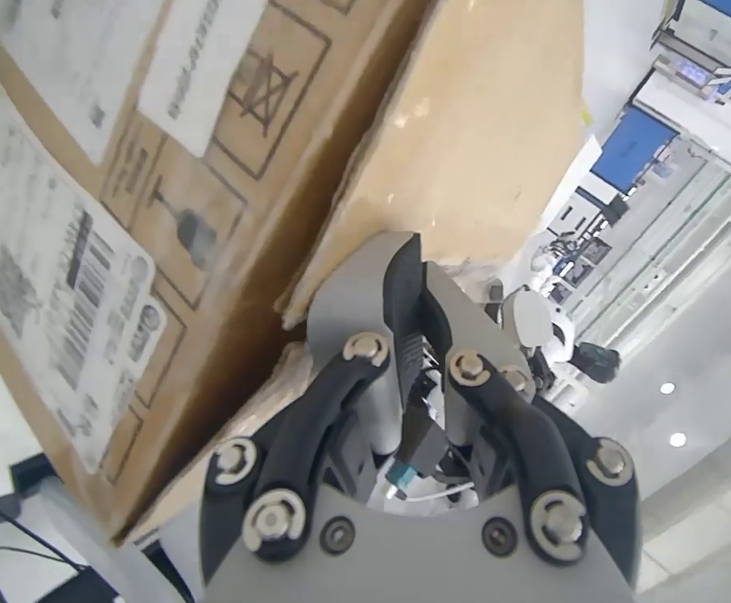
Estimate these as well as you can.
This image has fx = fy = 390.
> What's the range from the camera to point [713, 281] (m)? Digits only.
5.233
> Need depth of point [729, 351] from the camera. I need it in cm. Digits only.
498.3
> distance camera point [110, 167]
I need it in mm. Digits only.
110
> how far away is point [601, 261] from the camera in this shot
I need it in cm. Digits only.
616.6
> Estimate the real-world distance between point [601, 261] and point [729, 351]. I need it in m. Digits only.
2.298
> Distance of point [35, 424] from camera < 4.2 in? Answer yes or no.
no
